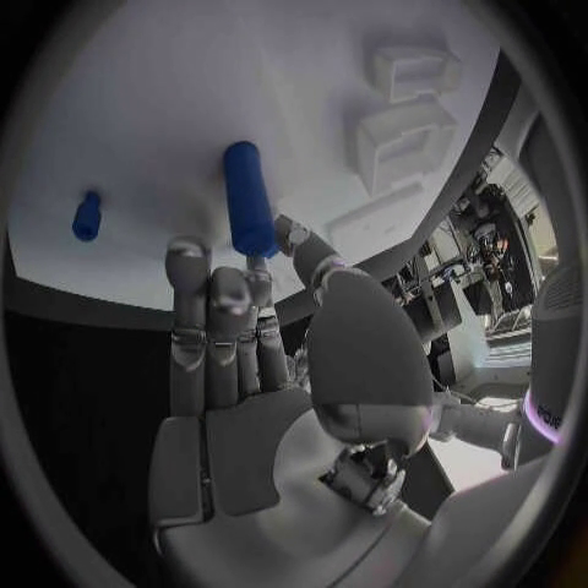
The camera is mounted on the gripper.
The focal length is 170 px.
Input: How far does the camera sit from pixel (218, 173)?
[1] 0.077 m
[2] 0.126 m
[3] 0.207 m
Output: 1
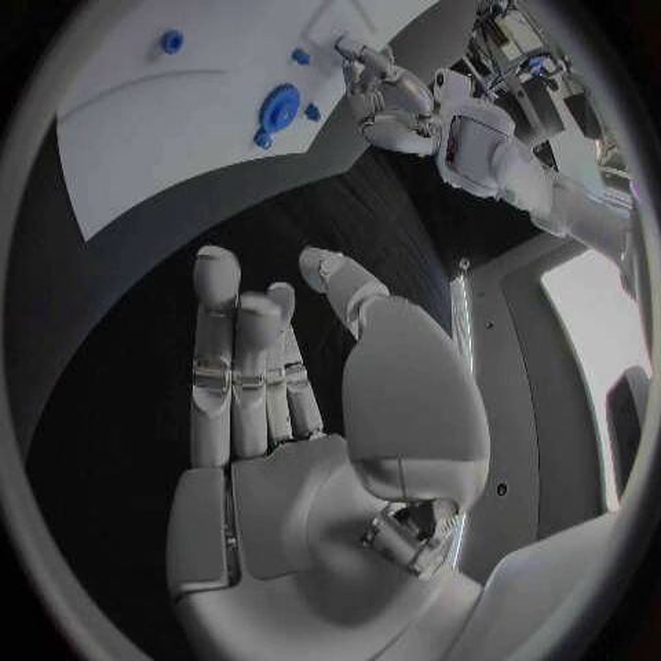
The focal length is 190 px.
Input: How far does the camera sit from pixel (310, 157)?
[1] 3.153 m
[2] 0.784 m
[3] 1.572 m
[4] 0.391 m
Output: 4
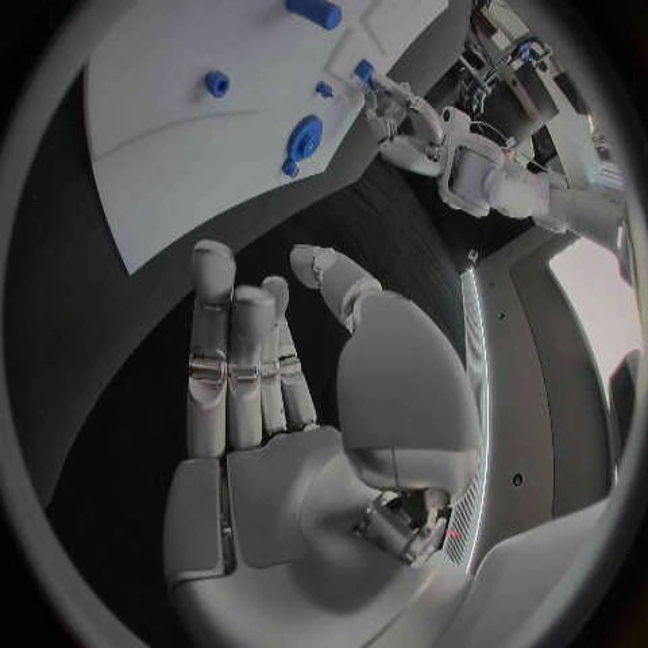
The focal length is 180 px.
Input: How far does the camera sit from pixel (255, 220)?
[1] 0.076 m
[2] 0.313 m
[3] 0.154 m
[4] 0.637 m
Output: 2
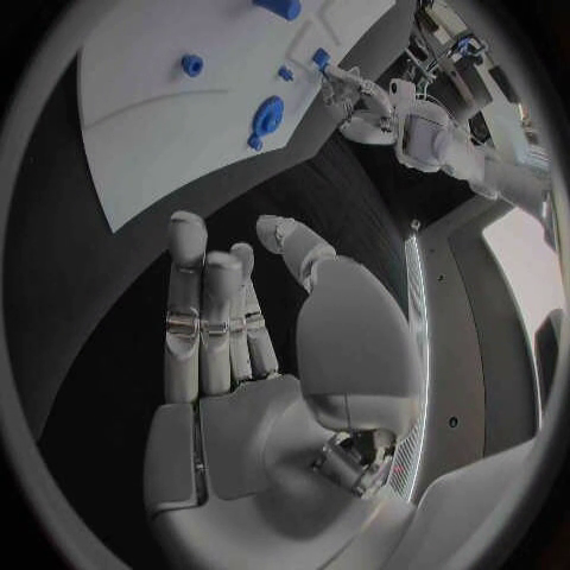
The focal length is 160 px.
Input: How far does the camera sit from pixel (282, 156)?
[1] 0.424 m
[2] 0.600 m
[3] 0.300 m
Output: 1
